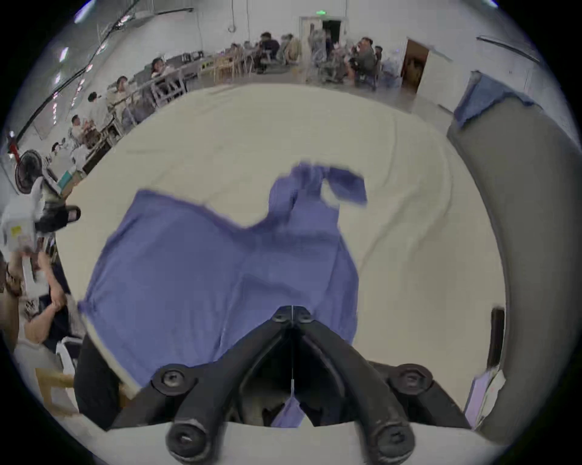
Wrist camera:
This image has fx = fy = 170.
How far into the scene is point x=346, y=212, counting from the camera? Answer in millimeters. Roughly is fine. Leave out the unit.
328
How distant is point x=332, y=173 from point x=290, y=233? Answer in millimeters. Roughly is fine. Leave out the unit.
233
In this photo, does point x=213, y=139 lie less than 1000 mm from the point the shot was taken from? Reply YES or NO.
YES.
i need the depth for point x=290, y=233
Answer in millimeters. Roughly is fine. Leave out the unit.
228
